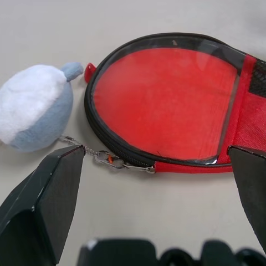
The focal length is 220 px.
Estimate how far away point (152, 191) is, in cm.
19.1
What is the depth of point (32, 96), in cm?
18.2
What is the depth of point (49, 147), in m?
0.222
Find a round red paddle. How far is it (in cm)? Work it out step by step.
Location: (167, 99)
Endpoints: (96, 83), (225, 115)
Apparent size = sqrt((225 - 96)^2 + (115 - 83)^2) = 133 px
True size: about 13.8 cm
Distance = focal length * true size / apparent size = 220 * 13.8 / 133 = 22.8 cm
